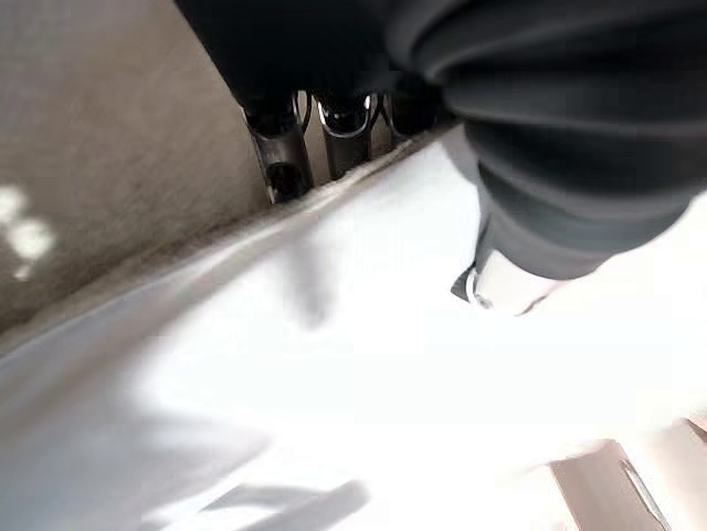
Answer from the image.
Which one is closer to the lens, the spot at [122, 107] or the spot at [71, 389], in this image?
=> The spot at [71, 389] sits closer.
From where this photo was taken, how far away is the spot at [497, 101]? A rough figure will do.
=> That's 6 centimetres.
Compute the depth of the spot at [177, 73] in camera coordinates. A rough figure will do.
=> Roughly 14 centimetres.
Depth reading at the spot at [107, 72]? A rough figure will do.
=> The camera is 14 centimetres from the spot at [107, 72].
How much distance separates the camera from the spot at [474, 121]? A rough figure will do.
=> I'd estimate 7 centimetres.
Along the viewing direction, how far away is the spot at [109, 112]? A rough figure will do.
=> Depth: 14 centimetres.
Straight-line distance, the spot at [474, 121] to the spot at [107, 72]? A rough figure will do.
=> ~15 centimetres
